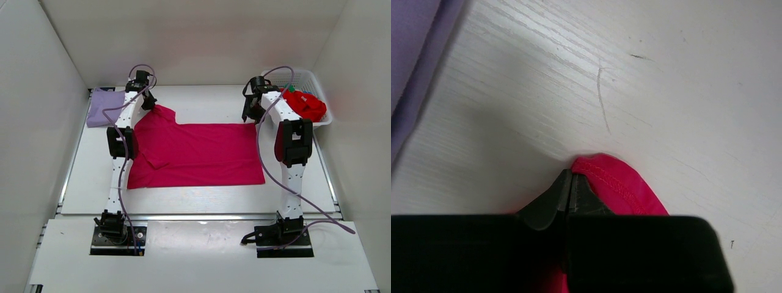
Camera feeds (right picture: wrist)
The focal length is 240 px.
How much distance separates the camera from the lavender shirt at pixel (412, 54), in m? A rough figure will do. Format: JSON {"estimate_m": 0.09}
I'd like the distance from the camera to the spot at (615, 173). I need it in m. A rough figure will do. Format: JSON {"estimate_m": 0.16}
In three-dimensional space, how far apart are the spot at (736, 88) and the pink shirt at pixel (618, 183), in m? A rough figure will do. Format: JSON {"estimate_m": 0.10}
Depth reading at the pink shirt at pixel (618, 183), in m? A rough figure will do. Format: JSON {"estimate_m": 0.16}
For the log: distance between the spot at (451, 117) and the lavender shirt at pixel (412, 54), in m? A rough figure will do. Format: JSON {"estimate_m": 0.04}
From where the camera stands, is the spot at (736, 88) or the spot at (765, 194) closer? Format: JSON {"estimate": "spot at (736, 88)"}
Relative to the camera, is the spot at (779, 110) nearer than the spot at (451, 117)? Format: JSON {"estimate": false}
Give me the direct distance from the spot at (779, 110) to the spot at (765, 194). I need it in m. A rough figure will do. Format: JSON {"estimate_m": 0.08}
